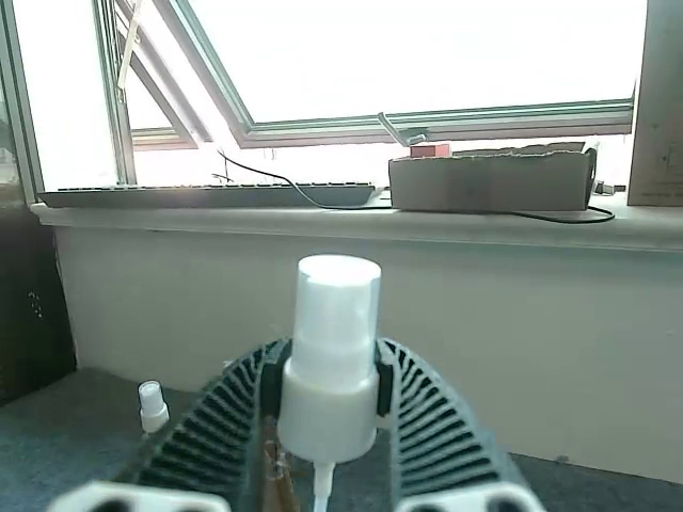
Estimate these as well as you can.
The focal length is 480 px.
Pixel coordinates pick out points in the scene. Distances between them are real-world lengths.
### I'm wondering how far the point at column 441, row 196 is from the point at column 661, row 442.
31.2cm

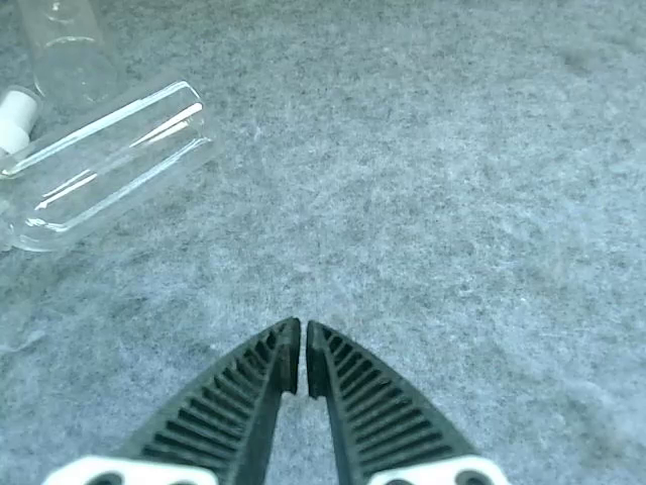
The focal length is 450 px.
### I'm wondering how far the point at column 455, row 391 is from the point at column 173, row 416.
10.8cm

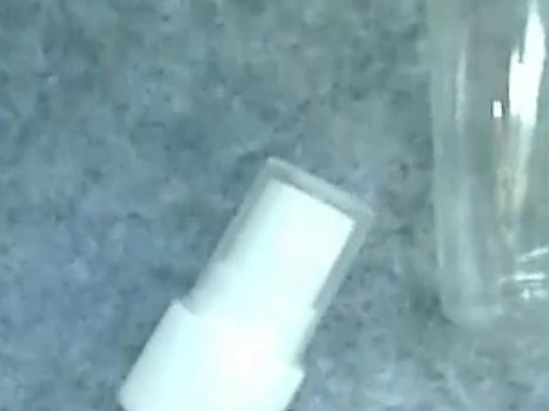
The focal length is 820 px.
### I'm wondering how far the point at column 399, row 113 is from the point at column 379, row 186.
1.1cm

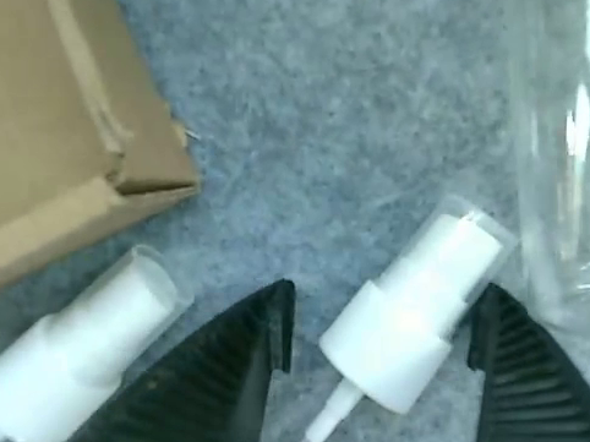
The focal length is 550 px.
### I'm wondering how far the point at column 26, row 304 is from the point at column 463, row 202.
10.1cm

